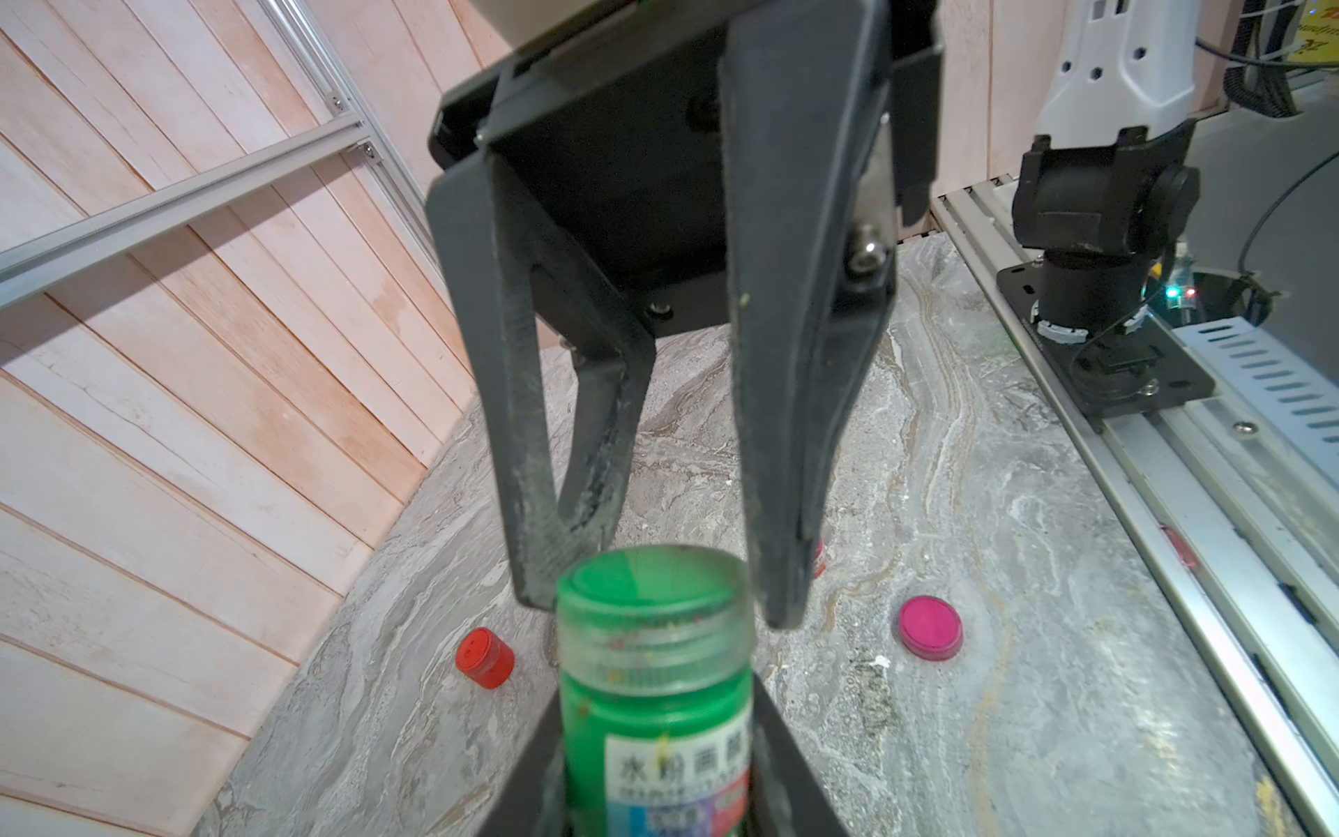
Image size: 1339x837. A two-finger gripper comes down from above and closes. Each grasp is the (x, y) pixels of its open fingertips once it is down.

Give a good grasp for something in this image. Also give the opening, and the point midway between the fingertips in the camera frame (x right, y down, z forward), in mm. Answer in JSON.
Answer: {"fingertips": [[471, 699], [515, 633]], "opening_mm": 54, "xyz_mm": [-132, 179, 379]}

